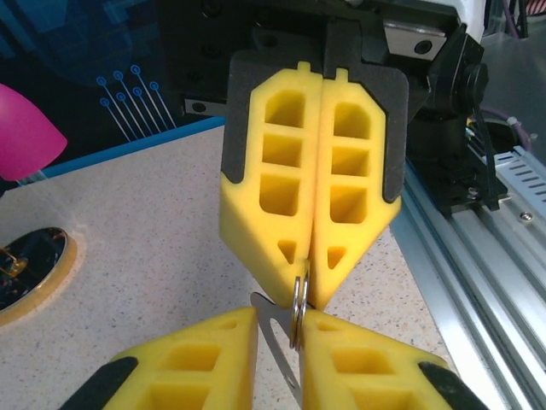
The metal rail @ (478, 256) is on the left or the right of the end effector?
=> right
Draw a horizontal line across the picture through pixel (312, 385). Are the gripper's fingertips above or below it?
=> above
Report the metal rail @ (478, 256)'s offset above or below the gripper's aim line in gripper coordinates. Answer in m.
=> 0.110 metres down
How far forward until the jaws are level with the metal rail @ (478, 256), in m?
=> 0.188 metres
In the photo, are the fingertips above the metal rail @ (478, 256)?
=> no
